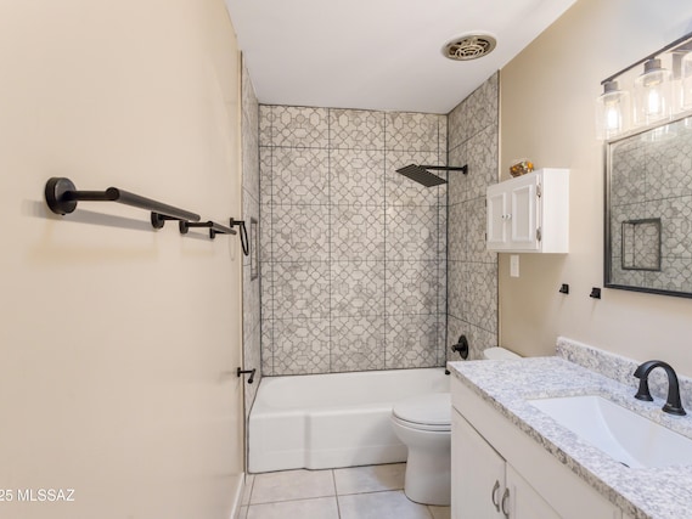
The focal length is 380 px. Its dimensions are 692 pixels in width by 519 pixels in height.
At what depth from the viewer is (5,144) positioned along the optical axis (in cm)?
47

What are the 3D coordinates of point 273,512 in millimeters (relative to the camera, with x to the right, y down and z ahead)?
(-380, 1324, 2017)

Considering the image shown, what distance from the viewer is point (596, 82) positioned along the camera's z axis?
1549mm

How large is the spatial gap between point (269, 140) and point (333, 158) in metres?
0.50

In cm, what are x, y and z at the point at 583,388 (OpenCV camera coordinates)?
(85, 46, 135)

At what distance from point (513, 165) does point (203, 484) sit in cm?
201

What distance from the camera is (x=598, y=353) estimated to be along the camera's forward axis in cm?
151

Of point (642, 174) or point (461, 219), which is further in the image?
point (461, 219)

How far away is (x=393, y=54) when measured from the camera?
214cm

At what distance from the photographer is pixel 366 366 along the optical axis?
305 centimetres

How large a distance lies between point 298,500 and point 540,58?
2.65m

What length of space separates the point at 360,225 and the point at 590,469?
2.35 meters

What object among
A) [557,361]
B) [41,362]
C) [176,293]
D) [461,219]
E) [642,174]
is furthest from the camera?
[461,219]

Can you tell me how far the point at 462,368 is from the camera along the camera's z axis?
1549 mm

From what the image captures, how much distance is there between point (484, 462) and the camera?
4.37 ft

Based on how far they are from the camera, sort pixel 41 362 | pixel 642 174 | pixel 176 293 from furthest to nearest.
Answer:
pixel 642 174
pixel 176 293
pixel 41 362

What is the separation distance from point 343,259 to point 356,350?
2.40ft

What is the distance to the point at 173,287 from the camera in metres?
1.08

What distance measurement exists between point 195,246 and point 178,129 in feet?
1.24

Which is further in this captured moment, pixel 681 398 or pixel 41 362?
pixel 681 398

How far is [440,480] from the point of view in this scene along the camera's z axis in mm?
2052

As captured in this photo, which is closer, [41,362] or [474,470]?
[41,362]

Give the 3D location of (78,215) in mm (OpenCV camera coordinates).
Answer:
(-421, -69, 616)
